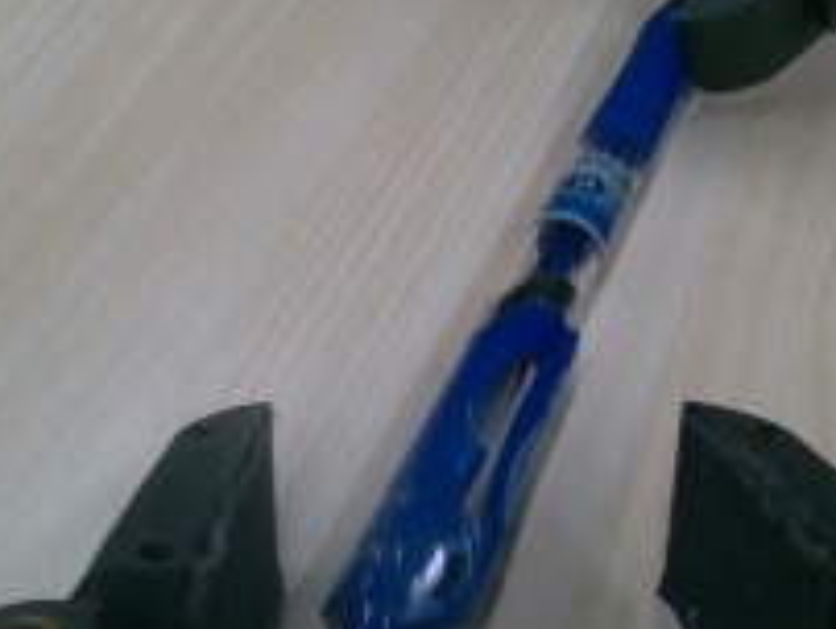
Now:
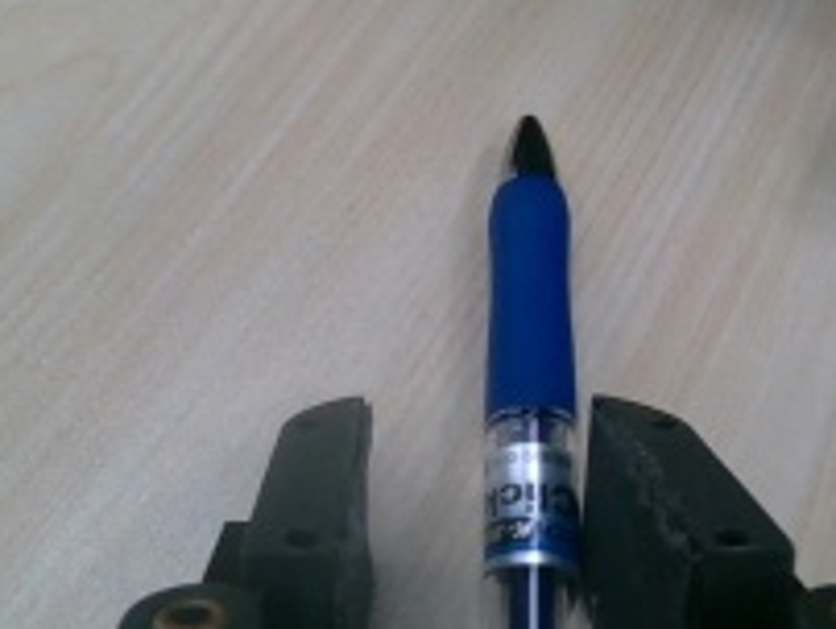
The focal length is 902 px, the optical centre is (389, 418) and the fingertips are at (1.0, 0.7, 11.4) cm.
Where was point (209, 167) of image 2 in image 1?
[92, 87]
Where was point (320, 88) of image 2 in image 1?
[200, 14]
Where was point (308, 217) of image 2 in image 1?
[191, 130]
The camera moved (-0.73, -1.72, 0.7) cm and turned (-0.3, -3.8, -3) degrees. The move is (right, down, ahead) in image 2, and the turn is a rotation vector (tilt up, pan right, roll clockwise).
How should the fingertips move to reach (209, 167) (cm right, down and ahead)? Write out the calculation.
Match in image 1: (92, 87)
Lens distortion: small
Corrected for the turn = (92, 87) rotated by (0.3, 3.8, 3) degrees = (174, 75)
Parallax in y = 75 − 167 = -92 px
Pixels from centre = 75 − 418 = -343 px
Depth = (focal length × move down − pixels from centre × move ahead) ÷ parallax = (902 × (-1.72) − (-343) × 0.7) ÷ (-92) = (-1551.44 − (-240.1)) ÷ (-92) = -1311.34 ÷ (-92) = 14.3 cm
Right of the camera = (x − centre x) × depth ÷ focal length = (209 − 389) × 14.3 ÷ 902 = -2.9 cm
Down from the camera = (y − centre y) × depth ÷ focal length = (167 − 418) × 14.3 ÷ 902 = -4.0 cm
From the fingertips = (right, down, depth) − fingertips = (-2.9, -4.0, 14.3) − (1.0, 0.7, 11.4) = (-3.9, -4.7, 2.9) cm
Between the fingers? no
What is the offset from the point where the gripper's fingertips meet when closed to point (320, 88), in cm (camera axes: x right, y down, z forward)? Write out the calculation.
Match in image 1: (200, 14)
Lens distortion: small
Corrected for the turn = (200, 14) rotated by (0.3, 3.8, 3) degrees = (283, 5)
Parallax in y = 5 − 88 = -83 px
Pixels from centre = 5 − 418 = -413 px
Depth = (focal length × move down − pixels from centre × move ahead) ÷ parallax = (902 × (-1.72) − (-413) × 0.7) ÷ (-83) = (-1551.44 − (-289.1)) ÷ (-83) = -1262.34 ÷ (-83) = 15.2 cm
Right of the camera = (x − centre x) × depth ÷ focal length = (320 − 389) × 15.2 ÷ 902 = -1.2 cm
Down from the camera = (y − centre y) × depth ÷ focal length = (88 − 418) × 15.2 ÷ 902 = -5.6 cm
From the fingertips = (right, down, depth) − fingertips = (-1.2, -5.6, 15.2) − (1.0, 0.7, 11.4) = (-2.2, -6.3, 3.8) cm
Between the fingers? no
